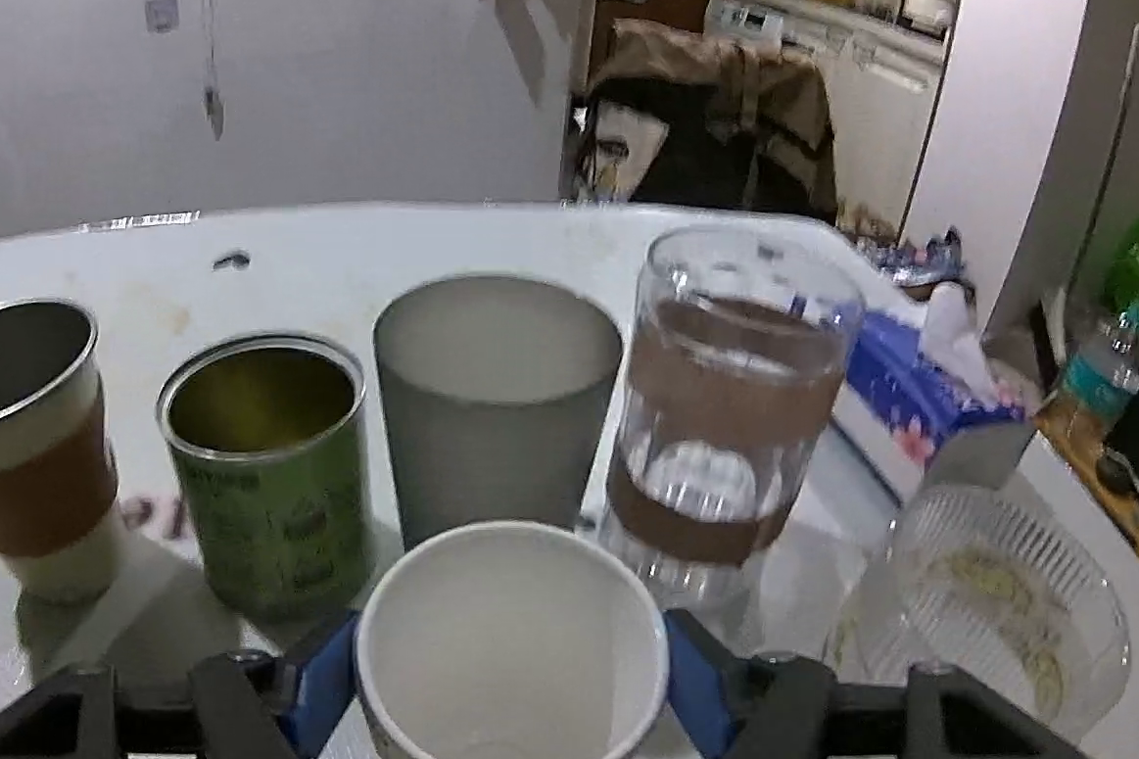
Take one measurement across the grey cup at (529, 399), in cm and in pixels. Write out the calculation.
Actual size: about 6.8 cm
Opposite edges: (383, 418), (613, 389)
Size in the image = sqrt((613 - 383)^2 + (418 - 389)^2) = 232 px
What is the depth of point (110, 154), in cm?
100.3
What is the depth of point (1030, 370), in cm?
139.7
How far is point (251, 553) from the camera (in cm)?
23.7
